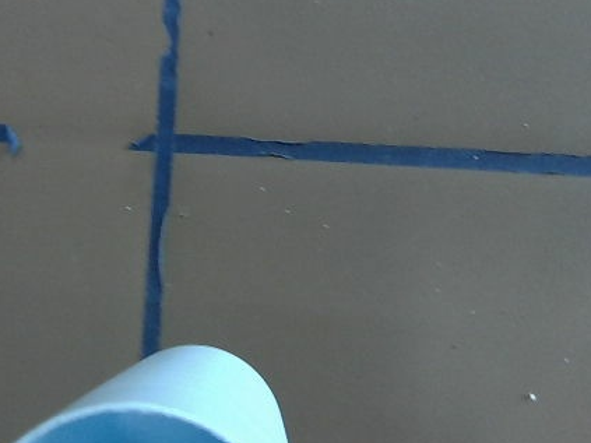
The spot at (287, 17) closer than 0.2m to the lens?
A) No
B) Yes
A
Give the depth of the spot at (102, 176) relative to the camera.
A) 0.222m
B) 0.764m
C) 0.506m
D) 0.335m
D
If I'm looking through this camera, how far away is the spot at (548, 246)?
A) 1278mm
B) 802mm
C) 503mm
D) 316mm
D
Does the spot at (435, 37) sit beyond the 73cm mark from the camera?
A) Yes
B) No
B
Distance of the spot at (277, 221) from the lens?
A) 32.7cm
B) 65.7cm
A
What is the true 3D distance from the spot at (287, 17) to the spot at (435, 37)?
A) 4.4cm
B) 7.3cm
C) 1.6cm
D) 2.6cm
B
